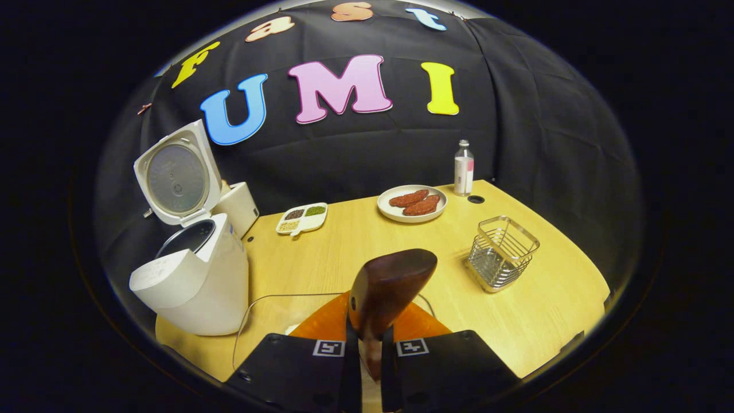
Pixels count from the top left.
So how far away from us is the point at (296,297) in this picture in cm? -> 28.4 cm
how much further is the point at (337,115) than the point at (490,306) from the cam
Give it in cm. -> 37.9 cm
Would you say the point at (278,316) or the point at (435,235) is farther from the camera? -> the point at (435,235)
is the point at (454,252) closer than 70 cm to the camera
True or false? -> true
